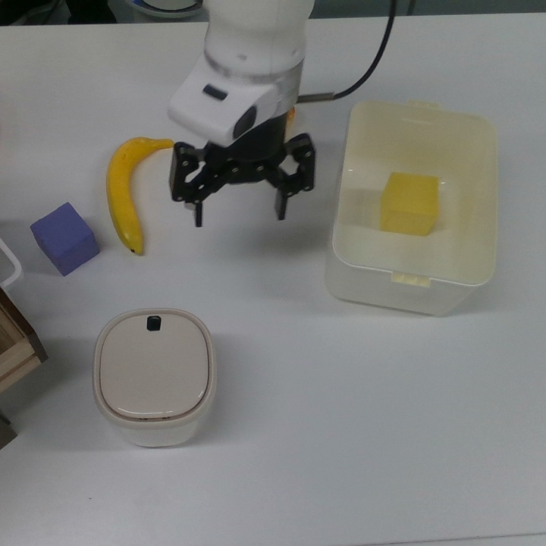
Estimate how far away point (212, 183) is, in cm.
67.7
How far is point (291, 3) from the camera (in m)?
0.510
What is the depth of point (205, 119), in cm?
54.9
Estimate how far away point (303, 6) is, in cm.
52.0
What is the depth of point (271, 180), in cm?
68.9
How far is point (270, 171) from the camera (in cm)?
67.8
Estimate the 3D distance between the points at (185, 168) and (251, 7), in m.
0.191
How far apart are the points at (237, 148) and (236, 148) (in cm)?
0.1
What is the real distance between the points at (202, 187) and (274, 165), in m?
0.076
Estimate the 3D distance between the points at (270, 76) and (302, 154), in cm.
13.2
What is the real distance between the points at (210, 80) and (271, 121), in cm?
7.3
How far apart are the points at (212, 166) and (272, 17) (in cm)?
18.4
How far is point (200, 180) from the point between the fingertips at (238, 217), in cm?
6.8
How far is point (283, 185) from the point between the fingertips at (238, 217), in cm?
7.0
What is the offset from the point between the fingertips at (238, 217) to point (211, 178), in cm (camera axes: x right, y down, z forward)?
-2.9, -3.5, -5.4
